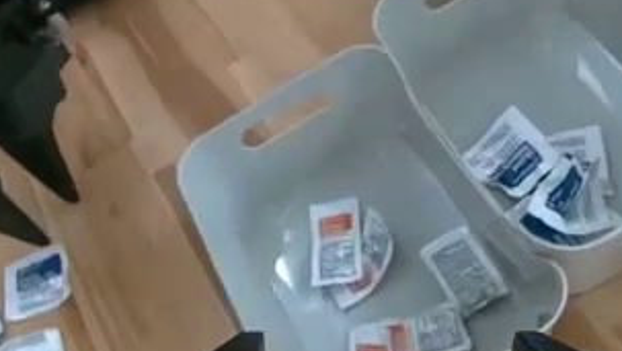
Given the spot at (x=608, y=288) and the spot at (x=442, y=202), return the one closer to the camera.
Looking at the spot at (x=608, y=288) and the spot at (x=442, y=202), what sits nearer the lens is the spot at (x=608, y=288).
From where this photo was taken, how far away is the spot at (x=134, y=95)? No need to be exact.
Looking through the camera, the spot at (x=134, y=95) is about 54 cm away.
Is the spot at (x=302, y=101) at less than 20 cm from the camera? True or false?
False
